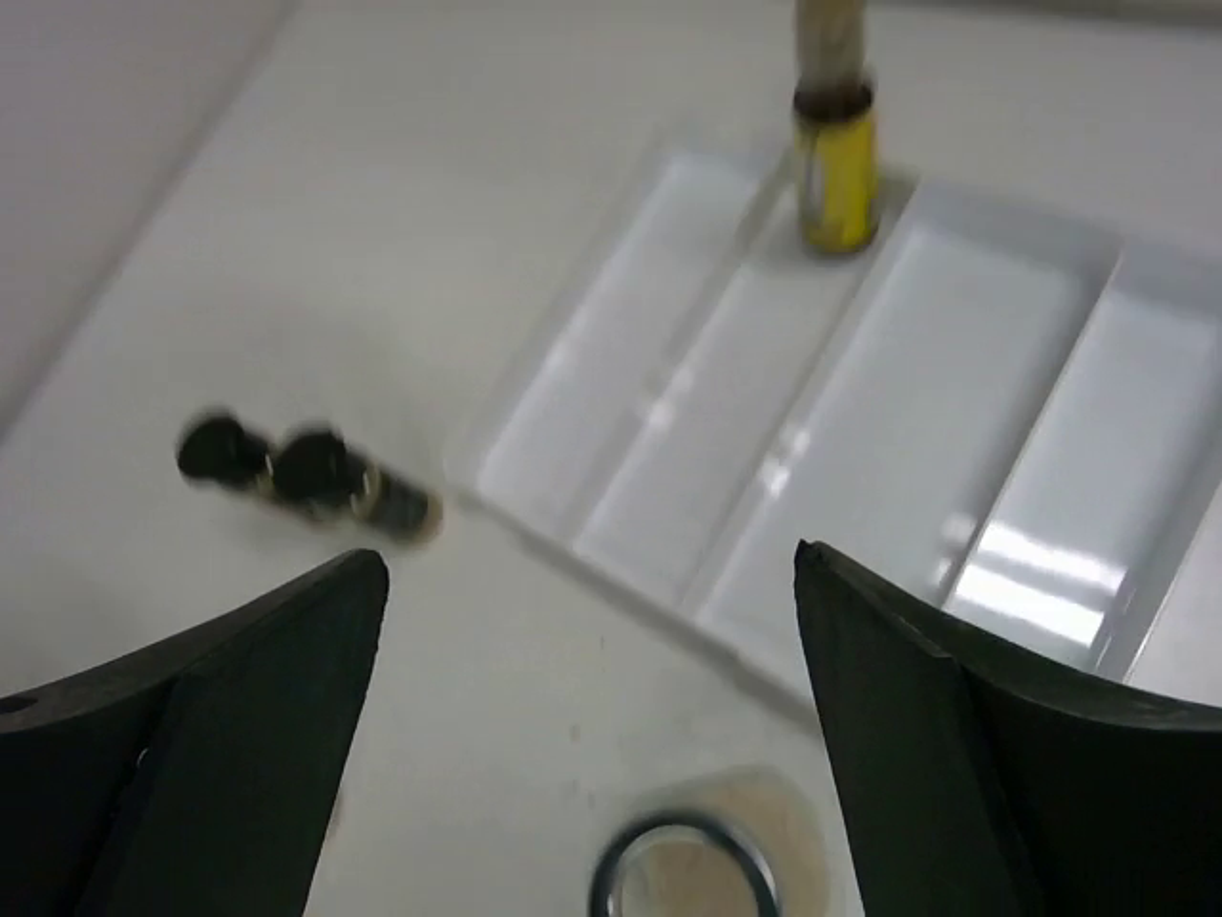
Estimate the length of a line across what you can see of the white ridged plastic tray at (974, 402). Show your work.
Real span ≈ 26.9 cm
Edges: (765, 675), (929, 184)
Apparent span = √((929 - 765)² + (675 - 184)²) = 518 px
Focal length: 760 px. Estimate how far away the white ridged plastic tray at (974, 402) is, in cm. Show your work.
Distance = focal length · real span / apparent span = 760 · 26.9 / 518 = 39.5 cm
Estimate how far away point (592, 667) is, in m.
0.393
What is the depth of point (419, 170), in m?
0.556
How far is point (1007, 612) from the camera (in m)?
0.344
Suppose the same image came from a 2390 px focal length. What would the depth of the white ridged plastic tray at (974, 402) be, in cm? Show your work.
Distance = focal length · real span / apparent span = 2390 · 26.9 / 518 = 124.1 cm
